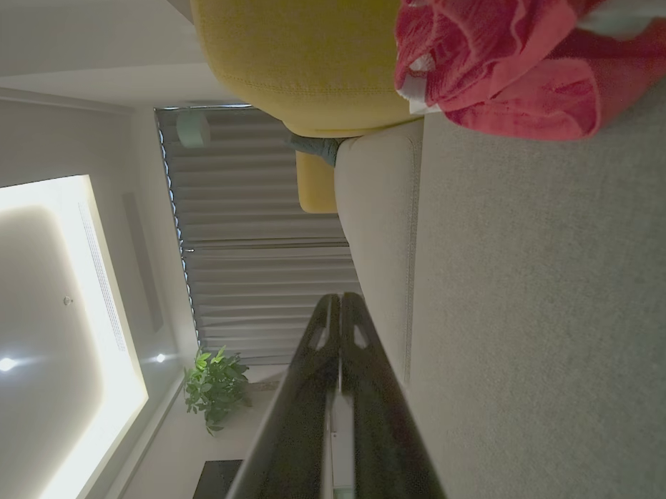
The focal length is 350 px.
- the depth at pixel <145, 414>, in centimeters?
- 349.0 centimeters.
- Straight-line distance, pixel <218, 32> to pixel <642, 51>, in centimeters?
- 52.1 centimeters.
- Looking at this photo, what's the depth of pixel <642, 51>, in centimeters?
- 11.3 centimeters.
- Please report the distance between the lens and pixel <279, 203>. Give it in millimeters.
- 3903 millimeters.
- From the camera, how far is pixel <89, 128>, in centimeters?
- 303.6 centimeters.
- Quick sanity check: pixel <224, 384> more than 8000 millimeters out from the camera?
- No.
